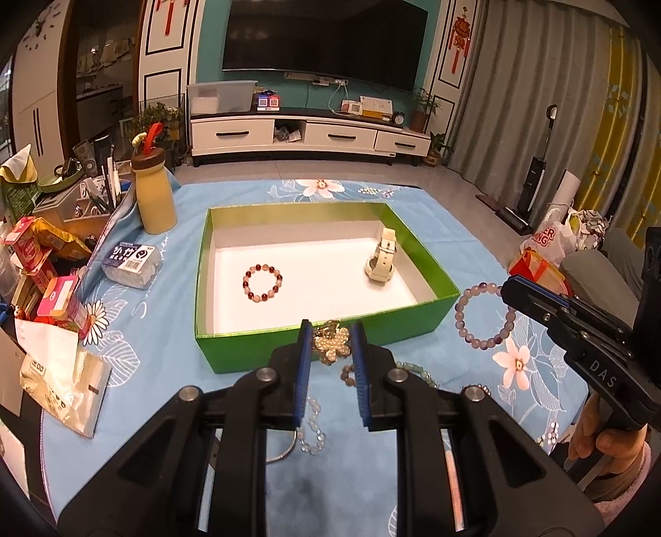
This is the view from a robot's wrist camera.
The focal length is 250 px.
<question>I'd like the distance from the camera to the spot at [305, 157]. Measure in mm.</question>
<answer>Approx. 1892mm</answer>
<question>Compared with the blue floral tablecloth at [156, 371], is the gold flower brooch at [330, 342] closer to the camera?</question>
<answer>Yes</answer>
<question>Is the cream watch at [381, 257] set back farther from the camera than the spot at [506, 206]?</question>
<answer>No</answer>
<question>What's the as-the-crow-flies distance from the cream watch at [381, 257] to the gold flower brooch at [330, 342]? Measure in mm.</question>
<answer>Approx. 217mm</answer>
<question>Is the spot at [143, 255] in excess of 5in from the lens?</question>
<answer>Yes</answer>
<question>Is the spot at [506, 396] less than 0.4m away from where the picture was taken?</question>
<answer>Yes</answer>
